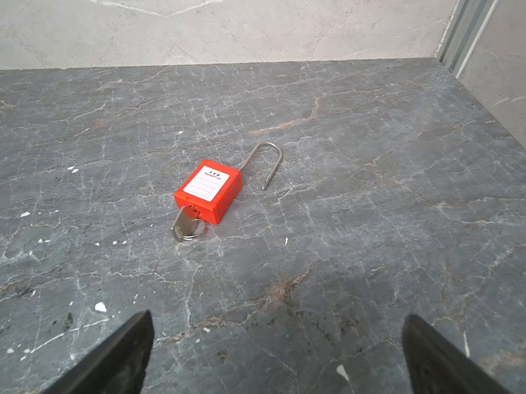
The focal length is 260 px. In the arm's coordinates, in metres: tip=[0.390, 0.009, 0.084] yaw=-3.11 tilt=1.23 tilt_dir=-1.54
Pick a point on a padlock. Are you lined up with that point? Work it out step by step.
Padlock: at (206, 194)
Spot straight below the gripper: (275, 368)
Gap right in the image ≈ -0.055 m
Gap up in the image ≈ 0.108 m
Image right, in the arm's axes = (cos(yaw), sin(yaw)) = (cos(-3.11), sin(-3.11)) = (-1.000, -0.032)
Image up, in the arm's axes = (-sin(yaw), cos(yaw)) = (0.032, -1.000)
Move = gap right × image right + gap up × image up = -0.055 × (-1.000, -0.032) + 0.108 × (0.032, -1.000) = (0.058, -0.106) m
Goal = tip + move = (0.390, 0.009) + (0.058, -0.106) = (0.448, -0.097) m
Length of the move = √(0.058² + (-0.106)²) = 0.121 m
Lined up (within 0.02 m)? 0.121 ≥ 0.02, so no
